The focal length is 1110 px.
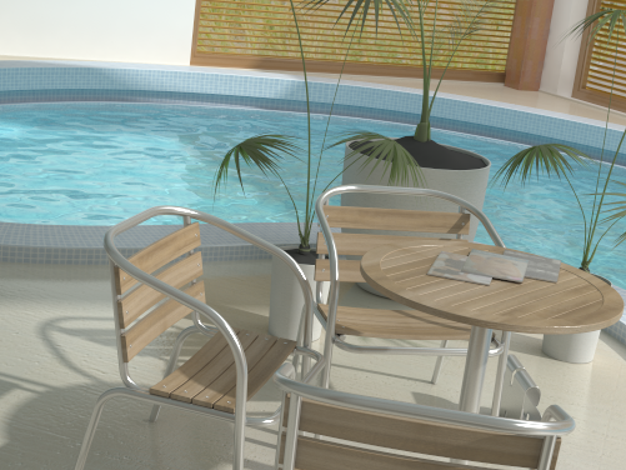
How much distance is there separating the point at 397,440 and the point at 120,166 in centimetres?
604

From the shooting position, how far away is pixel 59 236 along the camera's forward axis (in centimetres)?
503

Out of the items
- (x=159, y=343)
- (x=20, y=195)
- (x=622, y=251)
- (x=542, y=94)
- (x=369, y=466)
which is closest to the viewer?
(x=369, y=466)

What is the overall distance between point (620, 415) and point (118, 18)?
8129 mm

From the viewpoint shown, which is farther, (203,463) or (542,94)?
(542,94)

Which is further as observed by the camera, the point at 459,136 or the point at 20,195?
the point at 459,136

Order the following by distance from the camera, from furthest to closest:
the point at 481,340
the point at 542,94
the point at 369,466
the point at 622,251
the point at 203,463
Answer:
the point at 542,94 > the point at 622,251 > the point at 203,463 > the point at 481,340 > the point at 369,466

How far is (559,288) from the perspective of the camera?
2974 millimetres

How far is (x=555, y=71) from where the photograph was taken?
12.9m

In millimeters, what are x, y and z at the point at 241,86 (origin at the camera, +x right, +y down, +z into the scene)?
(-704, -1465, 10911)

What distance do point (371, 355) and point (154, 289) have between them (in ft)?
5.52

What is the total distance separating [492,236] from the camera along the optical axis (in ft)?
12.1

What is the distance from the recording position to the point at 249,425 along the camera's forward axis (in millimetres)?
2816

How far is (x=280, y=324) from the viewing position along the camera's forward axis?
4.34 m

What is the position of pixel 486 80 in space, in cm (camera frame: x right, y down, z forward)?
(210, -187, 1338)

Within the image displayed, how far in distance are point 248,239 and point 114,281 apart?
565 millimetres

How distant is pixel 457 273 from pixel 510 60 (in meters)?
10.6

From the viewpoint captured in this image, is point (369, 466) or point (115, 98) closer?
point (369, 466)

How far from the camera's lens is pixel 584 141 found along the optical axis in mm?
10566

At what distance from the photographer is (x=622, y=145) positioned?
10.3 m

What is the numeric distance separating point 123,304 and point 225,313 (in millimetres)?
1719

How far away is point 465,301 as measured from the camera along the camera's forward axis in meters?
2.77

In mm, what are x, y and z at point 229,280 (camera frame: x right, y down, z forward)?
(-375, 204, 4974)
